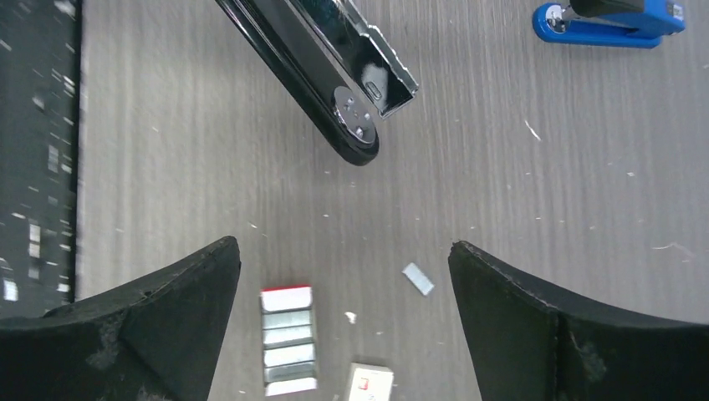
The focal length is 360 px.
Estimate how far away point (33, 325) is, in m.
0.059
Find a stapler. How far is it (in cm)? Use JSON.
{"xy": [599, 28], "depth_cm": 35.7}
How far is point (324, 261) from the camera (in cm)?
28.5
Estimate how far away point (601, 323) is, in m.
0.064
